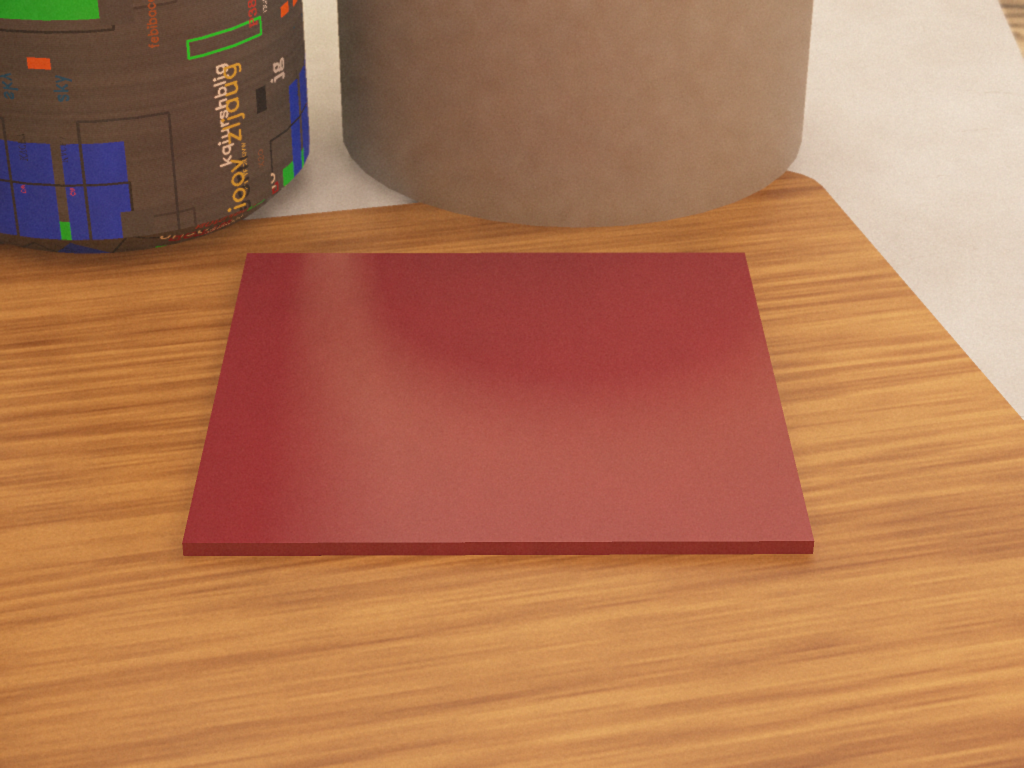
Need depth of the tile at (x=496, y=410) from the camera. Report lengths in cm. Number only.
33.4
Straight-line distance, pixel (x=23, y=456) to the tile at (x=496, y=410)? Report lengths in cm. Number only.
7.8
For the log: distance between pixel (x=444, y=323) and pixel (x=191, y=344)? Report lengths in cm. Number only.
4.5
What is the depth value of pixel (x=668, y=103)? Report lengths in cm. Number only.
38.8
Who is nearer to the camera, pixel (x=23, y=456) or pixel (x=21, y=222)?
pixel (x=23, y=456)
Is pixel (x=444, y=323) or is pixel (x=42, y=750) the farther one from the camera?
pixel (x=444, y=323)
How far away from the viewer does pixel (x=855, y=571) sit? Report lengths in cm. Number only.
30.0
